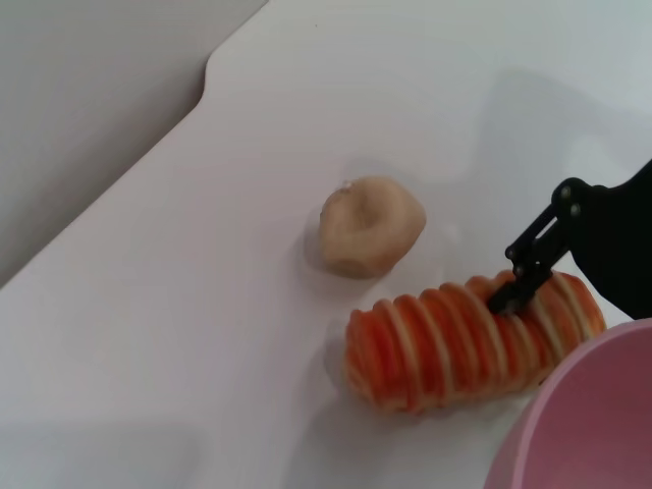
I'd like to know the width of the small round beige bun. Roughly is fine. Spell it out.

Six centimetres.

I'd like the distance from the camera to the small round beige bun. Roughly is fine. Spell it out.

Thirty-four centimetres.

